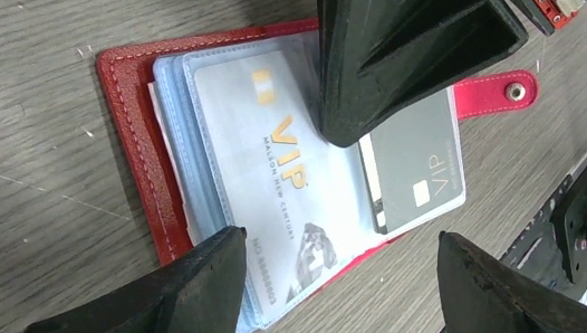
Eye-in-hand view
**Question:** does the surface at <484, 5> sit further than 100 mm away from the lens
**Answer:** Yep.

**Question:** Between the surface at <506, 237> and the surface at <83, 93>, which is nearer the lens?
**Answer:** It looks like the surface at <83, 93> is nearer.

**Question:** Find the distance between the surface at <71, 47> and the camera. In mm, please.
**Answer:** Depth: 140 mm.

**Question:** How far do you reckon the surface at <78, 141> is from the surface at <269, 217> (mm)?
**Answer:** Best guess: 65 mm.

